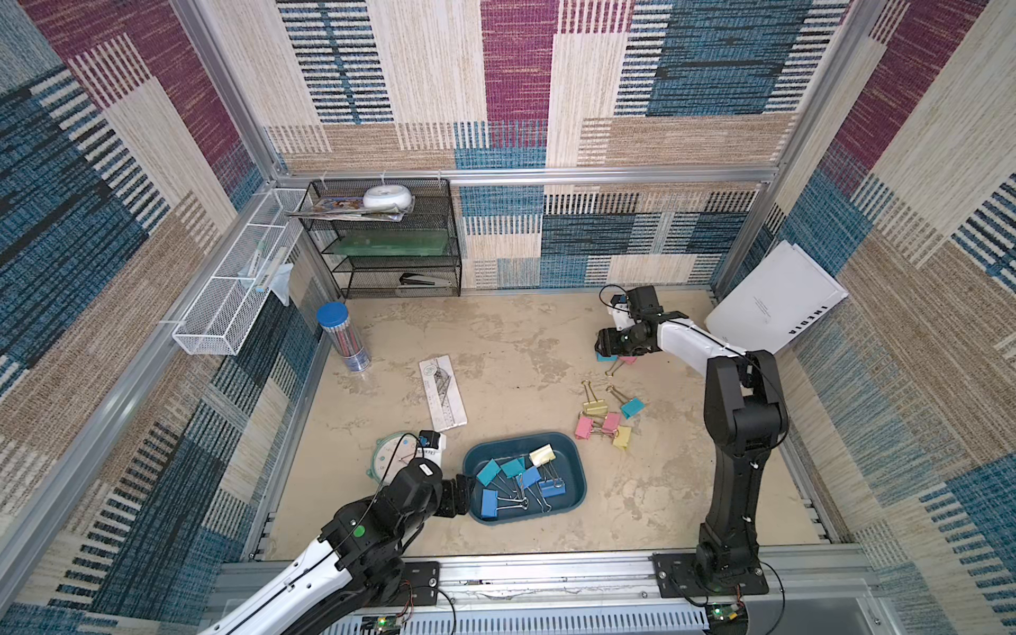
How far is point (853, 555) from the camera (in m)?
0.793
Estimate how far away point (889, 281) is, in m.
0.702
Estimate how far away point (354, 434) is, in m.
0.950
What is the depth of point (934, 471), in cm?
63.9
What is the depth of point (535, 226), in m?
1.101
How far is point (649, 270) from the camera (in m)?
1.226
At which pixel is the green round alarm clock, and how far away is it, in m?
(390, 451), 0.892 m
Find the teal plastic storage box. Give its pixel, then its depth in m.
(513, 477), 0.855 m
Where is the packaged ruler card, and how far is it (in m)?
(447, 411), 0.972 m
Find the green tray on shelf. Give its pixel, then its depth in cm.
(423, 241), 107.9 cm
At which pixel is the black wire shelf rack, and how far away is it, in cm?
(374, 235), 106.6 cm
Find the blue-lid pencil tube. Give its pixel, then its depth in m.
(334, 317), 0.915 m
